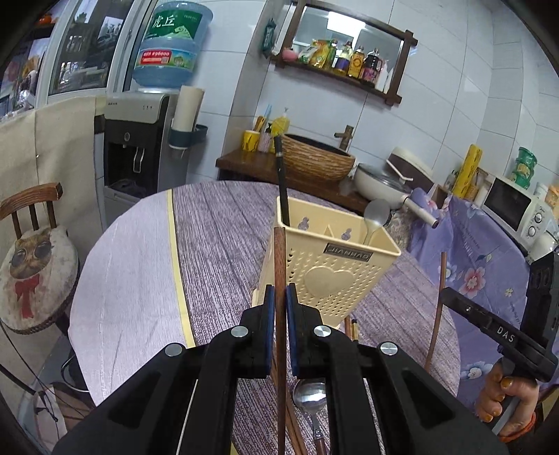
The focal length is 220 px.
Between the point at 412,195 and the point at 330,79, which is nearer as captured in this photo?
the point at 412,195

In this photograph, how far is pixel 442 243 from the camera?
2.745 feet

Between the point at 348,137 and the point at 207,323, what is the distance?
111.4 cm

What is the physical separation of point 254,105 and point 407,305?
1.161 meters

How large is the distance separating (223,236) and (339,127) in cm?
102.3

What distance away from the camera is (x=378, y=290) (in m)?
0.388

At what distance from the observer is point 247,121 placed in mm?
1020

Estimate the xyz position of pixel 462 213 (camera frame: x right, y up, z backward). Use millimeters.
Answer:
(999, 117, -860)

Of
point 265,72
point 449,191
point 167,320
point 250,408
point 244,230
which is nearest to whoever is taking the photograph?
point 250,408

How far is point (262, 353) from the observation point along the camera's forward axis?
0.233 ft

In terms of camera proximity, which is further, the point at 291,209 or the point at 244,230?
the point at 244,230

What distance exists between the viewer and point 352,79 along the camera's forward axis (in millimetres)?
857

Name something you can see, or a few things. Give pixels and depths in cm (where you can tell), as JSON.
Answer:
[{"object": "cream perforated utensil holder", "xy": [332, 266], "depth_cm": 21.1}, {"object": "cat cushion", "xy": [31, 259]}, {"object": "woven basin", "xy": [316, 158], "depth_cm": 79.6}, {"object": "brown wooden chopstick", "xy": [280, 259], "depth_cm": 11.6}, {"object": "black chopstick", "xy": [281, 182]}, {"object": "microwave", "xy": [517, 210]}]

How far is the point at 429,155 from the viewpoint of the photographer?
41.54 inches

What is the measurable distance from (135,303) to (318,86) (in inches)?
49.48

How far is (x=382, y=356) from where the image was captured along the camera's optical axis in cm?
6.1

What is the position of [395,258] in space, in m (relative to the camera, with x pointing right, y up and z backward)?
(0.124, -0.026, -0.208)

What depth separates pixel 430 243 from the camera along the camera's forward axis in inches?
30.83
